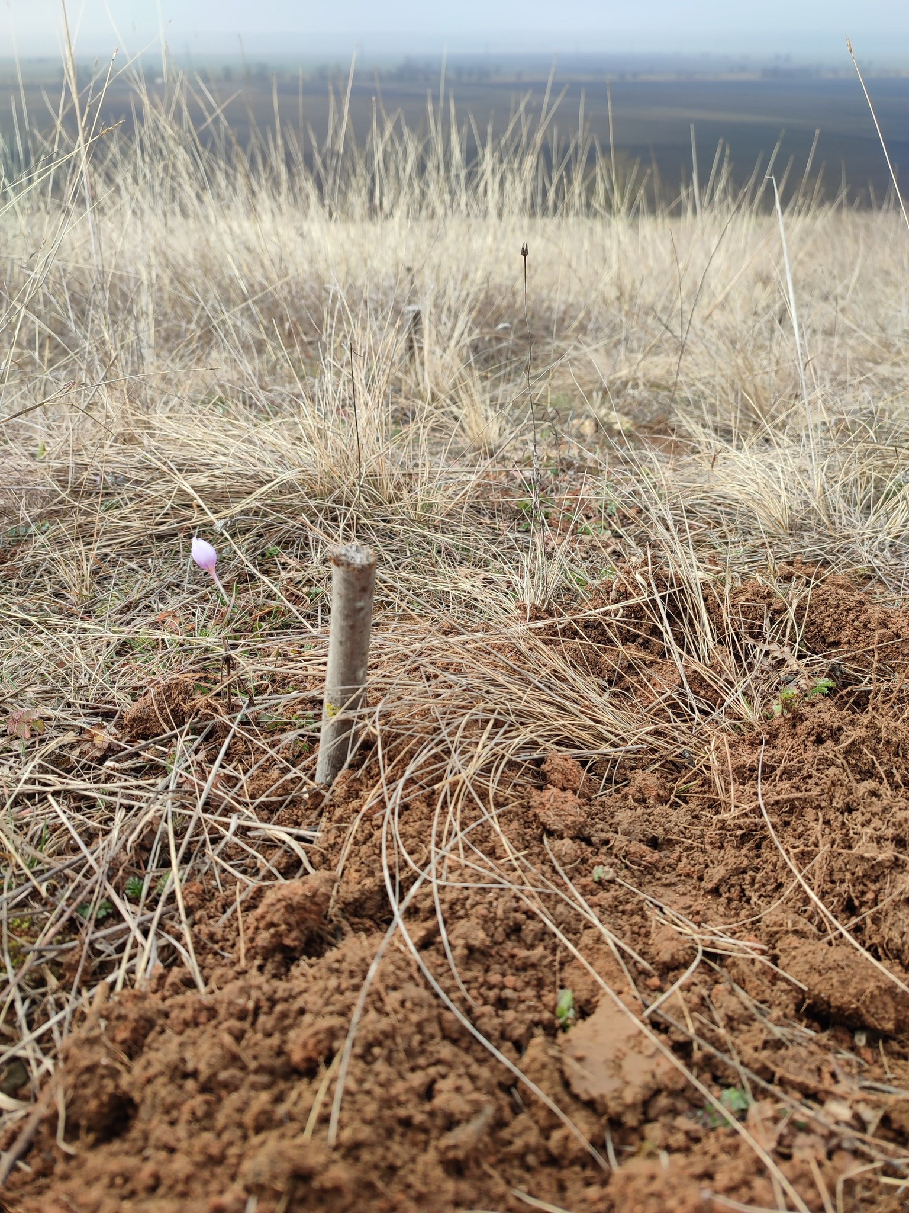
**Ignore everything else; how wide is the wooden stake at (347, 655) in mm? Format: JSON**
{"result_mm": 25}

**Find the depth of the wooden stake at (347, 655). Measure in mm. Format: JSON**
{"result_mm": 659}

